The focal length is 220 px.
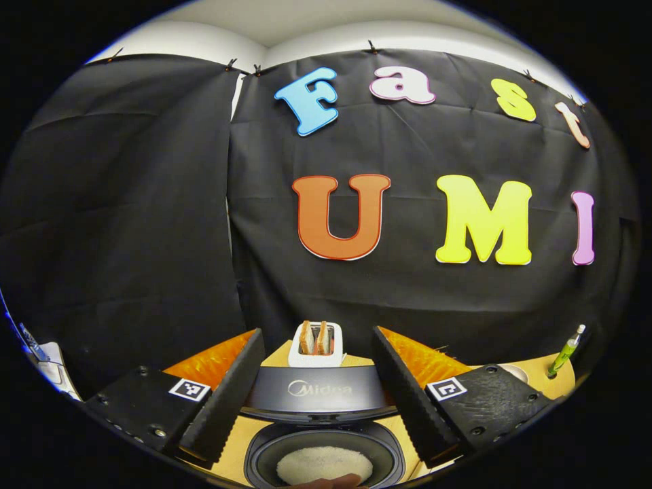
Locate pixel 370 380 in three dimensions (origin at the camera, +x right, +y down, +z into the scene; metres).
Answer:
(0.027, 0.094, 0.106)

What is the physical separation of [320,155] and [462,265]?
1.990ft

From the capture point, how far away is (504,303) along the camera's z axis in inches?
19.89

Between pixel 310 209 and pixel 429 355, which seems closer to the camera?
pixel 429 355

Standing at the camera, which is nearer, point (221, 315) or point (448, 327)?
point (448, 327)

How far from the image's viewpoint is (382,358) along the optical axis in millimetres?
113

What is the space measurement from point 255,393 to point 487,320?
746mm

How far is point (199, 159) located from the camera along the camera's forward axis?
0.616 metres

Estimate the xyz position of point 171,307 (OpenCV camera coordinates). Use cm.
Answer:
(-54.0, 24.7, 58.7)

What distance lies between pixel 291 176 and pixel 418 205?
43.2 cm

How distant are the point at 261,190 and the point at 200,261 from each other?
1.174ft

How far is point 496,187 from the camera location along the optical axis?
50.3cm

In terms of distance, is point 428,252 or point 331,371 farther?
point 428,252

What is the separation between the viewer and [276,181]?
714mm

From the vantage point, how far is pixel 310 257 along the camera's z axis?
72.1cm

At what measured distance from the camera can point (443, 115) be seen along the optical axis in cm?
51.4

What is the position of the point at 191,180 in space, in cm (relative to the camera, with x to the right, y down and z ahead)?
(-46.0, -25.0, 61.3)

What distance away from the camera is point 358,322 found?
0.687 metres

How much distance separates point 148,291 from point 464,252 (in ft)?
3.362

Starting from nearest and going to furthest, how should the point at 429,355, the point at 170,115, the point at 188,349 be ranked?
the point at 429,355 < the point at 170,115 < the point at 188,349

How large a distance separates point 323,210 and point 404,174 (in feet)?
0.942

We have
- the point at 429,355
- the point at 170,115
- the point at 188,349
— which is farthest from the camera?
the point at 188,349

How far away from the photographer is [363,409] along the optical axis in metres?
0.082
